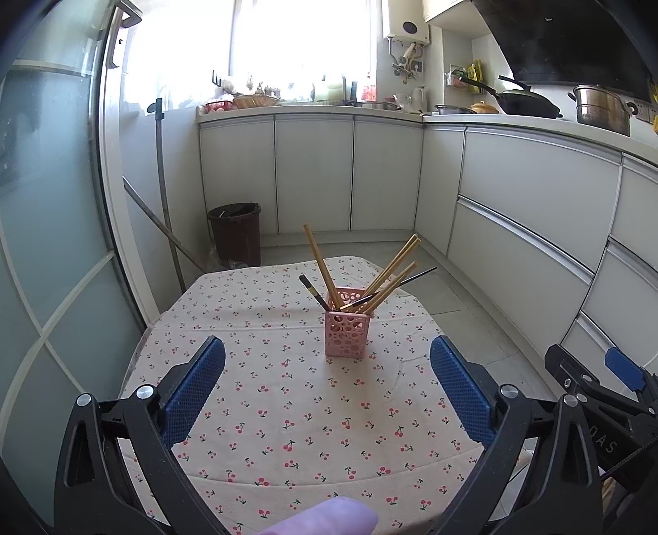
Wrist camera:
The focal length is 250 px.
**How far would I have to move to get from the point at (435, 361) to the cherry tabletop at (288, 412) in a straight line?**
0.293 m

**For this image, is the brown bin at (237, 239) less than 2.6 m away from the camera?**
yes

**Distance of the small desk at (288, 432) from the lens?**
0.293 m

**Figure out whether the pink perforated square holder at (348, 333) or the cherry tabletop at (288, 412) is nearer the camera.**
the cherry tabletop

**The small desk at (288, 432) is how far from the pink perforated square holder at (348, 333)?**
0.180 m

**Could you estimate how much farther the point at (144, 180) is from the camera than the point at (435, 361)?**
0.503 m

**Is the camera more than 0.2 m away from the point at (279, 414)?**
yes

**Let me check the distance from the point at (197, 150) to the point at (339, 100).**
0.942 m

